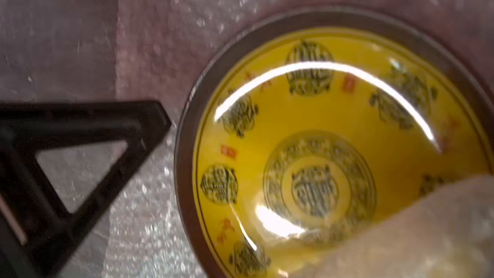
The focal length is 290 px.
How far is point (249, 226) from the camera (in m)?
0.17
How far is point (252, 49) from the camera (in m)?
0.15
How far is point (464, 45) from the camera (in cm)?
11.0
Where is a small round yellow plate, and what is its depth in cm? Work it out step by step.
Location: (337, 116)
Edges: (177, 191), (465, 67)
Size in pixels = sqrt((465 - 177)**2 + (191 - 67)**2) = 314 px
Real size ~ 15.2 cm
Distance = focal length * real size / size in pixels = 290 * 15.2 / 314 = 14.0 cm
